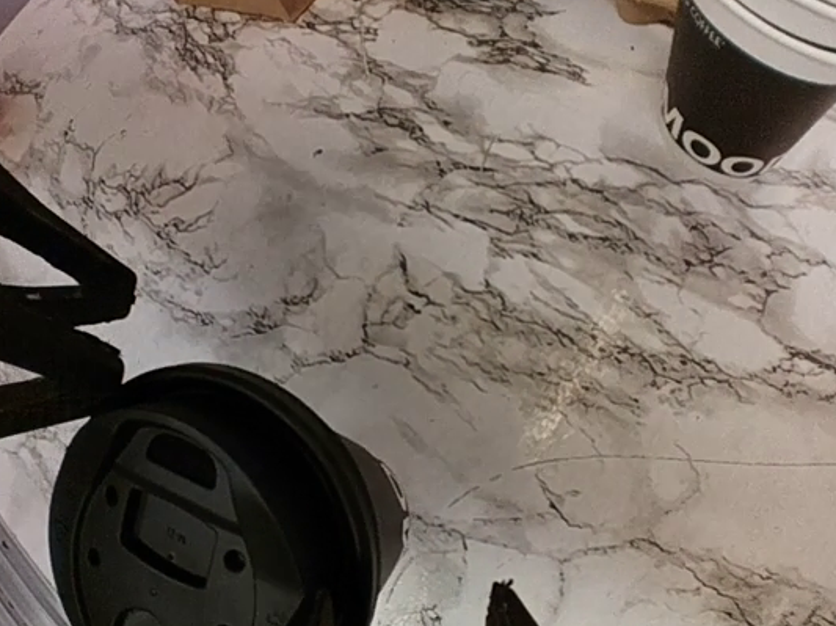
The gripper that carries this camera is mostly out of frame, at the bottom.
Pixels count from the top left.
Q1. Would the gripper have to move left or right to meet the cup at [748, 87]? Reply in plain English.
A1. With respect to the fingers, the cup at [748, 87] is located on the right.

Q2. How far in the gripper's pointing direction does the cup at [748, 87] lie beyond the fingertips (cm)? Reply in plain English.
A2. Along the gripper's pointing direction, the cup at [748, 87] lies ahead of the fingertips by 11.2 centimeters.

